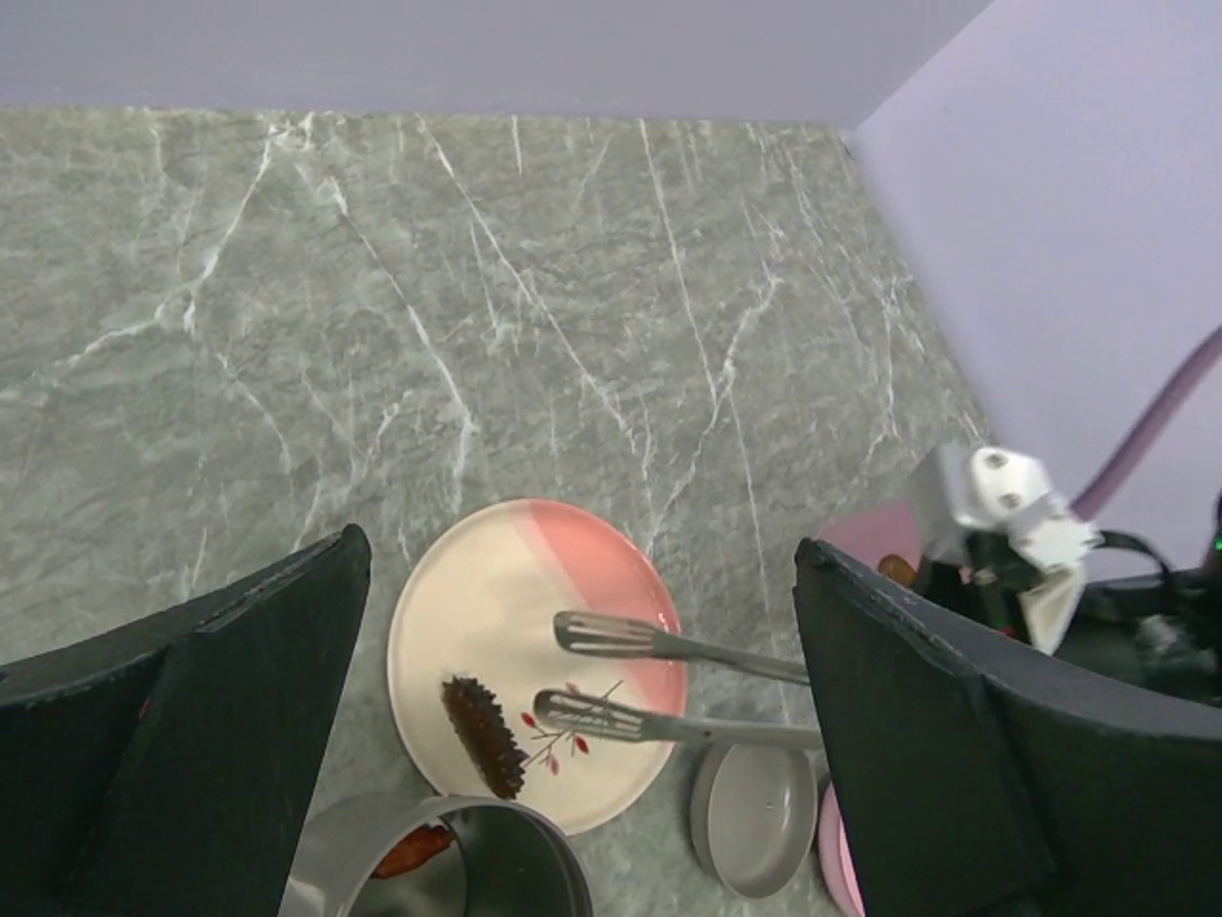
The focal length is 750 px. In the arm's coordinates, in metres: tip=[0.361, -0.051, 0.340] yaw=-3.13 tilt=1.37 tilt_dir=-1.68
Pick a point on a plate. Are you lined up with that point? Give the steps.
Plate: at (520, 562)
Going straight down, the gripper lands at: (309, 721)
Error right in the picture ≈ 0.114 m
Error up in the picture ≈ 0.109 m
Picture right, in the arm's axes = (cos(yaw), sin(yaw)) = (cos(-3.13), sin(-3.13)) = (-1.000, -0.012)
Picture up, in the arm's axes = (-sin(yaw), cos(yaw)) = (0.012, -1.000)
Move = error right × picture right + error up × picture up = 0.114 × (-1.000, -0.012) + 0.109 × (0.012, -1.000) = (-0.113, -0.110) m
Target = tip + move = (0.361, -0.051) + (-0.113, -0.110) = (0.248, -0.161) m
Distance to move = √((-0.113)² + (-0.110)²) = 0.158 m
Lined up (within 0.02 m)? 0.158 ≥ 0.02, so no
